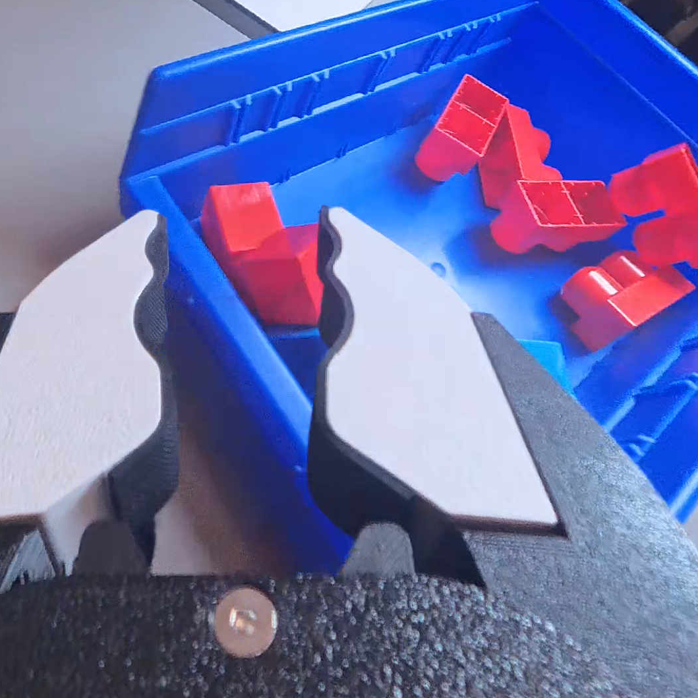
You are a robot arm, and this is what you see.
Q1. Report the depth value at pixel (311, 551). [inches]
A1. 9.6 in

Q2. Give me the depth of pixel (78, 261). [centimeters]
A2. 9.6 cm

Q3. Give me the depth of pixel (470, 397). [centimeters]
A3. 8.5 cm

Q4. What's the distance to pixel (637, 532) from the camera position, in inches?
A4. 2.9 in

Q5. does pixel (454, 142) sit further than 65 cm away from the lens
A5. No

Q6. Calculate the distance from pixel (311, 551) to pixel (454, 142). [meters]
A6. 0.227 m

